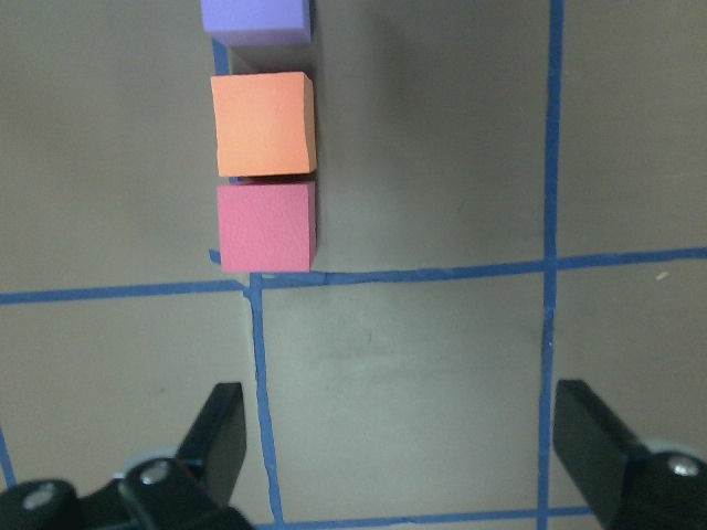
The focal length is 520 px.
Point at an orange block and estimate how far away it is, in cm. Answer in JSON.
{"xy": [263, 110], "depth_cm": 32.1}
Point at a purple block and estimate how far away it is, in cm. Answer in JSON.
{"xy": [239, 22], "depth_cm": 30.7}
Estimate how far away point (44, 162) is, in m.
0.39
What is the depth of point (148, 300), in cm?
41.7
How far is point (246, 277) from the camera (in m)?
0.41
